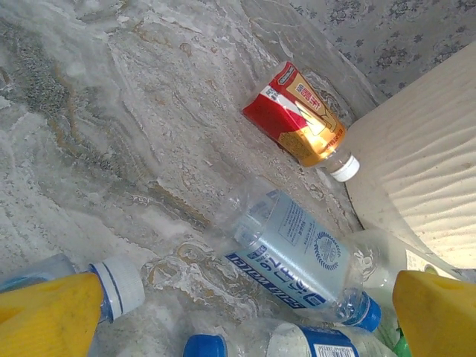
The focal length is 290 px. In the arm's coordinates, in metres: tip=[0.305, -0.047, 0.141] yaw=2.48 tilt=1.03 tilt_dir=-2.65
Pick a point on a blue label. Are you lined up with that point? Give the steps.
Blue label: at (328, 342)
Spot straight below the gripper: (137, 304)
Offset right in the image: about 0.116 m
Offset up in the image: about -0.022 m
Image right, in the arm's axes = (cos(yaw), sin(yaw)) = (cos(2.48), sin(2.48)) = (-0.789, 0.614)
Image up, in the arm's axes = (-sin(yaw), cos(yaw)) = (-0.614, -0.789)
Move = offset right * image right + offset up * image up = 0.116 * (-0.789, 0.614) + (-0.022) * (-0.614, -0.789) = (-0.078, 0.089) m
Target = tip + move = (0.305, -0.047) + (-0.078, 0.089) = (0.227, 0.042) m
Distance to move = sqrt((-0.078)^2 + 0.089^2) = 0.118 m
Lined up (within 0.02 m)? 0.118 >= 0.02, so no
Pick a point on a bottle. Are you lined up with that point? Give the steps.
Bottle: at (260, 228)
Spot straight below the gripper: (137, 304)
Offset right in the image: about 0.058 m
Offset up in the image: about 0.046 m
Image right, in the arm's axes = (cos(yaw), sin(yaw)) = (cos(2.48), sin(2.48)) = (-0.789, 0.614)
Image up, in the arm's axes = (-sin(yaw), cos(yaw)) = (-0.614, -0.789)
Move = offset right * image right + offset up * image up = 0.058 * (-0.789, 0.614) + 0.046 * (-0.614, -0.789) = (-0.074, -0.001) m
Target = tip + move = (0.305, -0.047) + (-0.074, -0.001) = (0.231, -0.048) m
Distance to move = sqrt((-0.074)^2 + (-0.001)^2) = 0.074 m
Lined up (within 0.02 m)? 0.074 >= 0.02, so no
